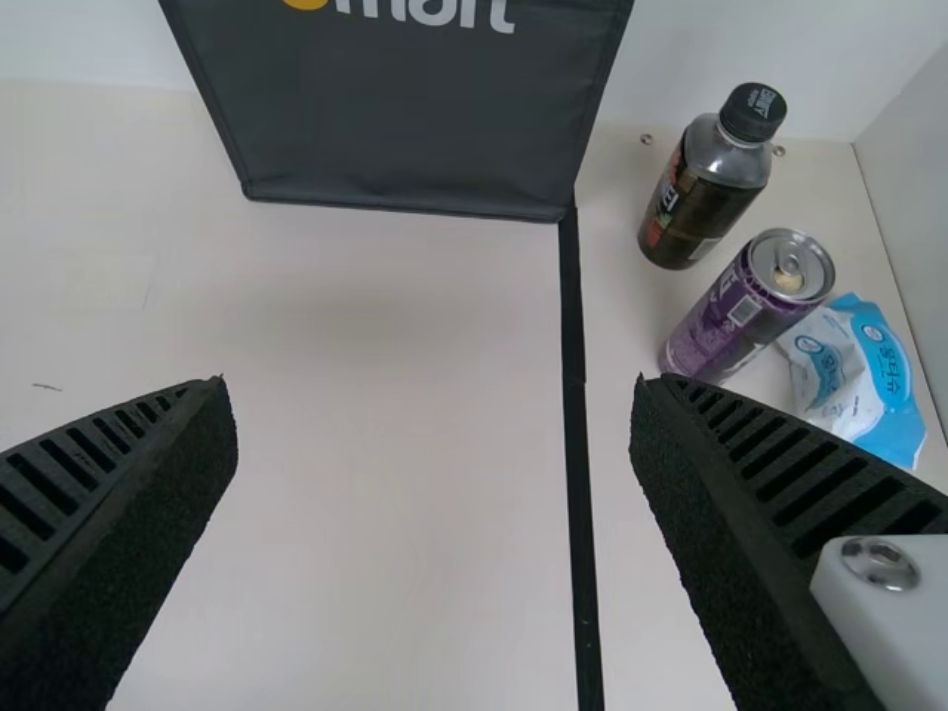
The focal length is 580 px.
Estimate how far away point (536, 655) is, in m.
0.389
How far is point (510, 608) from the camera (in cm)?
40.0
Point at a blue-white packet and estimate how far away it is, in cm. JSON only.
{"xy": [850, 371], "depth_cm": 42.4}
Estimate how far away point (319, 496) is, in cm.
42.2
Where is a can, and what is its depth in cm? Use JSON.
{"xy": [781, 274], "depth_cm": 35.3}
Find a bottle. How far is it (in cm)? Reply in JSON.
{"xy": [716, 174], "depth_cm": 42.3}
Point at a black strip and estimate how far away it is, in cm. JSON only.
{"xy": [571, 289], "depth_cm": 51.4}
